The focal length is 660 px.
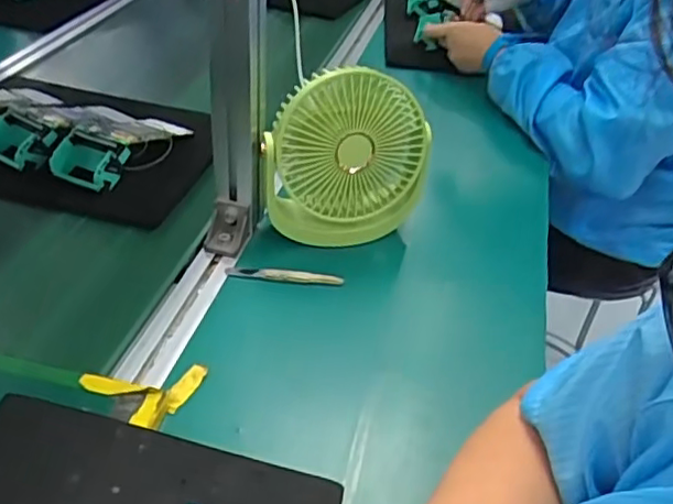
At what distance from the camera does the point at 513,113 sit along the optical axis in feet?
3.077

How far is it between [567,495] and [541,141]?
613 mm

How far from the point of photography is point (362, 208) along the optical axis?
0.700m

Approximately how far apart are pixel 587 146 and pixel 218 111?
1.564 ft

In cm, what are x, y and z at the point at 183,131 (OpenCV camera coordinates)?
(-19.0, -14.9, 81.6)

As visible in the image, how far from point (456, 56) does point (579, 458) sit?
2.784 ft

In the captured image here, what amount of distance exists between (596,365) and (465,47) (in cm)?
81.4

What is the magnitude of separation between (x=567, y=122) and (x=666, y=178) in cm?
21.0

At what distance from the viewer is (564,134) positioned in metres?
0.868

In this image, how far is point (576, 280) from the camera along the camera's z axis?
1.100 m

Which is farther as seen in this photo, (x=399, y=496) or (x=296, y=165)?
(x=296, y=165)

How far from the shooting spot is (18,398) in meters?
0.462

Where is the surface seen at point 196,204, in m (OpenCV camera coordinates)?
(-0.145, -0.050, 0.682)

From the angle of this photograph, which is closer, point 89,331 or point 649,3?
point 89,331

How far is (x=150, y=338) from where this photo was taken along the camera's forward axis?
1.898 feet

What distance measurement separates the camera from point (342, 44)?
1.227 m

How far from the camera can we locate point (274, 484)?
17.71 inches

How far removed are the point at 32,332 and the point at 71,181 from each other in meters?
0.172

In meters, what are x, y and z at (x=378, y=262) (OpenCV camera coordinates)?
(0.044, 0.011, 0.703)

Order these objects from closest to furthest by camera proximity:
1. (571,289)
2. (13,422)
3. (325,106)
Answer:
(13,422)
(325,106)
(571,289)

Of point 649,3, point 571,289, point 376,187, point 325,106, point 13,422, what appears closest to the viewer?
point 13,422

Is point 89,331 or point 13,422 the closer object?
point 13,422

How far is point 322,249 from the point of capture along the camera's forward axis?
68.2 centimetres
